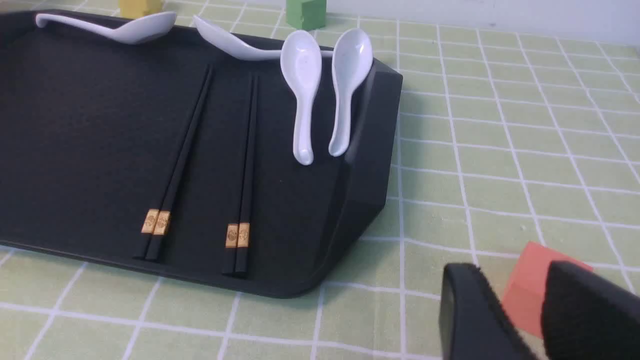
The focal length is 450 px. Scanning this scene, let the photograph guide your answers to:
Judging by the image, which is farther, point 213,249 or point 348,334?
point 213,249

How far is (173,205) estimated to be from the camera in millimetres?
312

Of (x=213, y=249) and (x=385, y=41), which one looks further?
(x=385, y=41)

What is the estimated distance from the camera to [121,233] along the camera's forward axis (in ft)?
0.96

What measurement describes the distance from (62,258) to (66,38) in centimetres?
30.5

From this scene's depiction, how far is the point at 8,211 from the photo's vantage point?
299 millimetres

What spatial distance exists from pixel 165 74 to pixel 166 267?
239mm

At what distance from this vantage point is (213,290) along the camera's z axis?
0.871ft

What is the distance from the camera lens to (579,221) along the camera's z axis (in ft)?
1.06

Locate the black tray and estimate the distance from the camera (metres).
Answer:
(75, 125), 0.368 metres

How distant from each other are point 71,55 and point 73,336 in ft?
1.05

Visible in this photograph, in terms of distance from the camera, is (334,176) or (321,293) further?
(334,176)

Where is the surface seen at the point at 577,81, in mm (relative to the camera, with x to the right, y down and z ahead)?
(260, -112, 478)

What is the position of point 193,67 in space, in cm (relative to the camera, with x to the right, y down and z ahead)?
(-13.4, -11.9, 44.7)

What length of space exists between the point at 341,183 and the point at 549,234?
5.82 inches

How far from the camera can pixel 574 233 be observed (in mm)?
316

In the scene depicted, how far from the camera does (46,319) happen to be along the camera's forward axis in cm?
24.7

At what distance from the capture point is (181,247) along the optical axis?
0.938 feet
